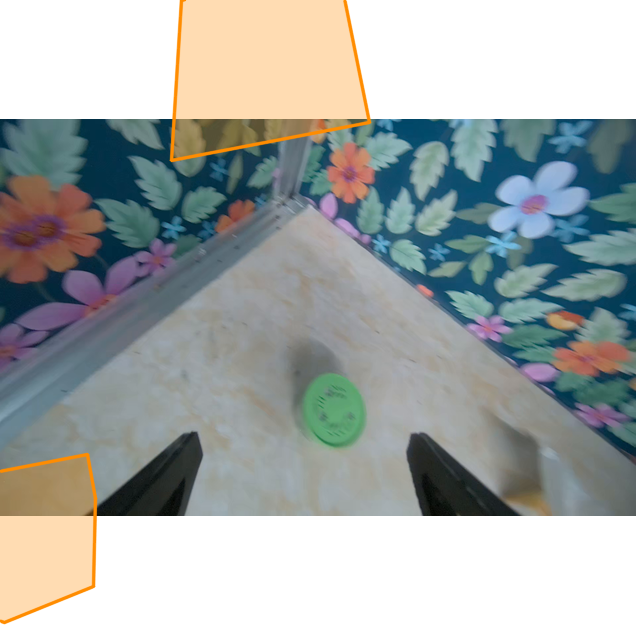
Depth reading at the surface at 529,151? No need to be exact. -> About 27 cm
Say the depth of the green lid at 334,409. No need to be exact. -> About 23 cm
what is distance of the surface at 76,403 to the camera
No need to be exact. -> About 21 cm
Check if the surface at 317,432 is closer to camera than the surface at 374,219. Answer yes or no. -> Yes
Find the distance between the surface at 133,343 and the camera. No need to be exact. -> About 25 cm
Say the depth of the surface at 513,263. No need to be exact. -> About 35 cm
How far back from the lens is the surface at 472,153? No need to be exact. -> About 30 cm
